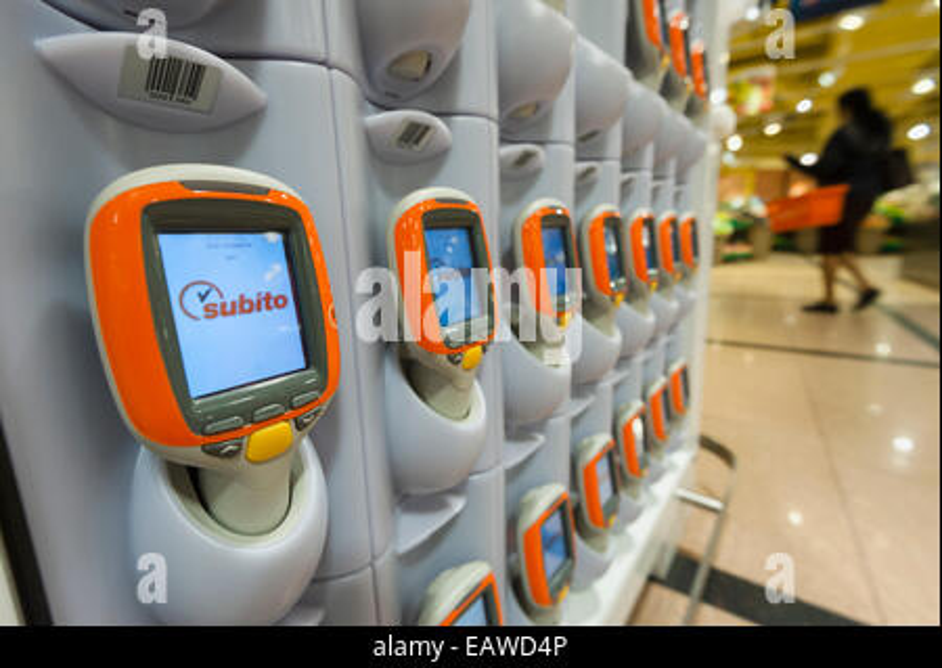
The true width of the blue screen display at (233, 308) is 4.9cm.
The true width of the handheld barcode scanner at (216, 325) is 9.0cm.
The z-distance from the camera to the handheld barcode scanner at (216, 325) is 22.4cm.
The camera sees the blue screen display at (233, 308) at a depth of 22.8cm.
In reality, the orange scanner body at (139, 310) is 8.3cm wide.
